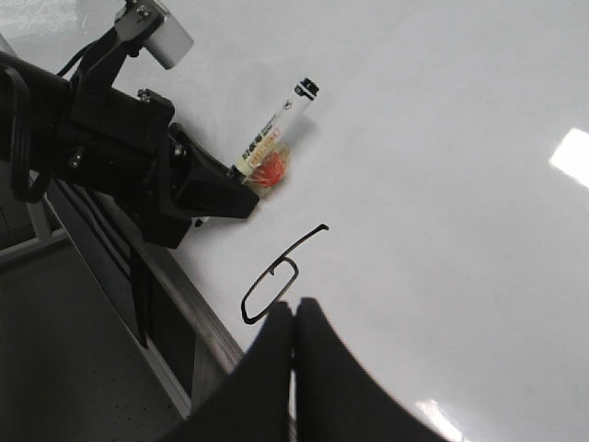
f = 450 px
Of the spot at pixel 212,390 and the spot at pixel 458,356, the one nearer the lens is the spot at pixel 458,356.
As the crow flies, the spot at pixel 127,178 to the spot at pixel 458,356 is 24.0 cm.
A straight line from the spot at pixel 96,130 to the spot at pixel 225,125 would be 12.4 cm long.
